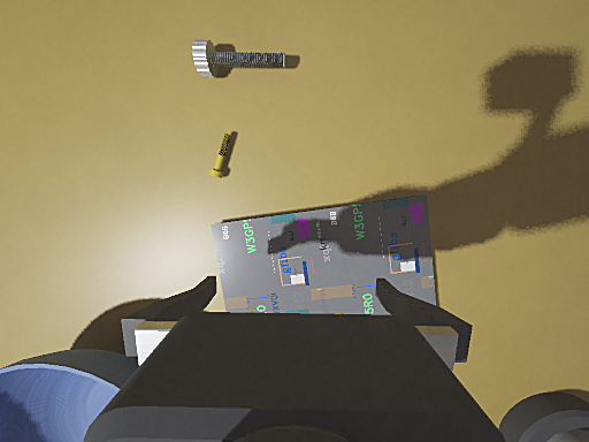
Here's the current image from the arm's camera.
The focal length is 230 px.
Input: Give me the direct distance from the bolt at pixel (221,157) to the book at pixel (326,258). (in cm) Format: JSON
Output: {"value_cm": 11.9}
Input: How far off is the bolt at pixel (221,157) from whoever took this picture, in cm? Format: JSON
Output: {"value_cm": 18.8}
Input: How much distance separates the camera from the book at pixel (326,258), in cm? Format: JSON
Output: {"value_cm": 19.0}
Input: What's the camera's distance to the spot at (53,60), in cm? Format: JSON
Output: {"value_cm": 19.7}
Input: depth of the spot at (323,275)
(in cm) Format: JSON
Output: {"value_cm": 19.2}
